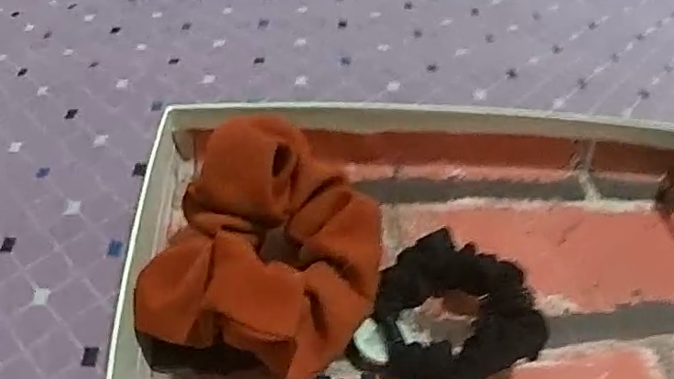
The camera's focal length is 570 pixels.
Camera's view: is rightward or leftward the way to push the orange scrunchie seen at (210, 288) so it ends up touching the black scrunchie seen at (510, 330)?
rightward
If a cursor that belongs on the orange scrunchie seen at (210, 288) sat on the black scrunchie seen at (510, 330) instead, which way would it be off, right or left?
right
